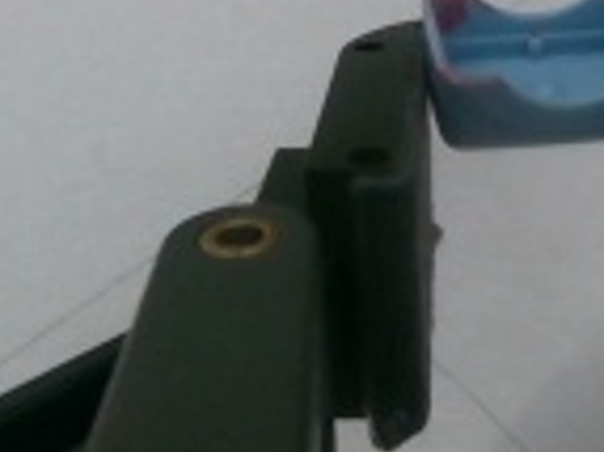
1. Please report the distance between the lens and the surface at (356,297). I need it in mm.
~81 mm
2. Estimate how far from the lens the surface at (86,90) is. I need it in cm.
~19.9 cm
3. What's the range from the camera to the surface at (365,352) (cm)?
~8.1 cm
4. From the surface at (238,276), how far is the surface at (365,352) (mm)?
~15 mm
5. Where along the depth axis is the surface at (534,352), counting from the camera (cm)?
~14.7 cm
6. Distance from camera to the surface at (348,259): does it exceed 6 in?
no
